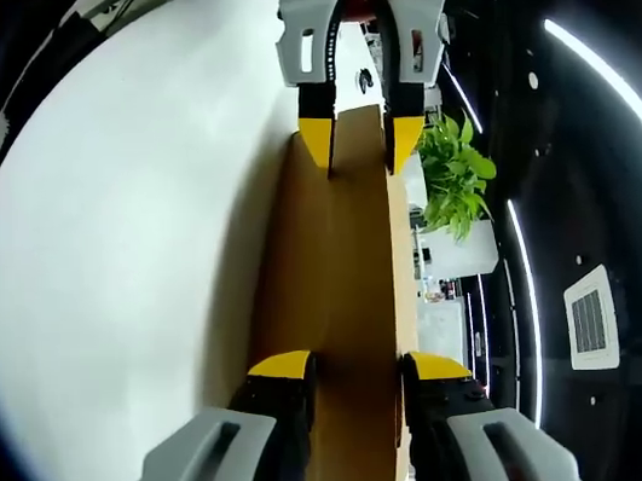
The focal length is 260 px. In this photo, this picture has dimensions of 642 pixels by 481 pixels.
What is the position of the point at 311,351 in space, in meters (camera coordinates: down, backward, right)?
(0.056, -0.121, -0.006)

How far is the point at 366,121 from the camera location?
20.0 cm

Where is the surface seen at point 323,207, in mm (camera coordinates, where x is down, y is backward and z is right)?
(-22, -165, 2)

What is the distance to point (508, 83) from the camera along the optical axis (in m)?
2.486

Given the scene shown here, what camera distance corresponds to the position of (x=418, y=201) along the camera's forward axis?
0.696 meters

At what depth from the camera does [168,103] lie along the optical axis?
0.365 feet

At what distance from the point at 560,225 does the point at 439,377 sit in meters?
3.434

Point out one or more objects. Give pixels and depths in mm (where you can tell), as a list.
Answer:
- shoe box (350,295): 126 mm
- green potted plant (446,180): 614 mm
- white table (126,247)

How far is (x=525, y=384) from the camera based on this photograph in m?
2.834

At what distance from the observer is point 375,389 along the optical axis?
0.319 feet

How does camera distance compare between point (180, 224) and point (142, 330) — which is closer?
point (142, 330)

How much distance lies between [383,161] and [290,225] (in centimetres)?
7.9

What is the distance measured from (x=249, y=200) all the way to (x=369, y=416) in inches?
6.14

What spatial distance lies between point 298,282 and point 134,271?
90 mm

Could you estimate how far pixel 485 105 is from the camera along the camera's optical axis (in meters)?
3.471

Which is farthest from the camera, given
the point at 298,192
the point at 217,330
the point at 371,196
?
the point at 298,192

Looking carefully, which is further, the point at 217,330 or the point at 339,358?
the point at 217,330

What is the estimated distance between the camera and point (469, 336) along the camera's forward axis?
180.31 inches
